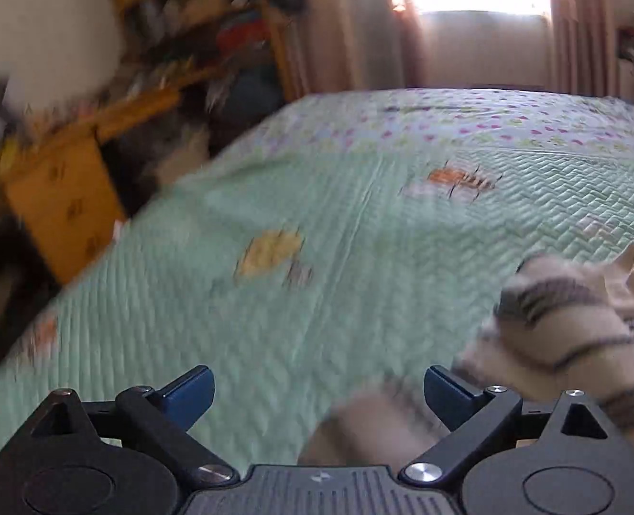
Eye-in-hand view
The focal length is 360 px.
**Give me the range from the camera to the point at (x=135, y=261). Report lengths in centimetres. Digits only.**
49.1

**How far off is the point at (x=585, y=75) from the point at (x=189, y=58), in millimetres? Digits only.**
2410

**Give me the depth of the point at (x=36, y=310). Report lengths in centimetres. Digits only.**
73.5

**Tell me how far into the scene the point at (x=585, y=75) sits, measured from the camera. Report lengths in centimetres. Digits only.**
153.6

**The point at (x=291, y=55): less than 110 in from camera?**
Yes

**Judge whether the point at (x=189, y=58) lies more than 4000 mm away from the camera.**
No

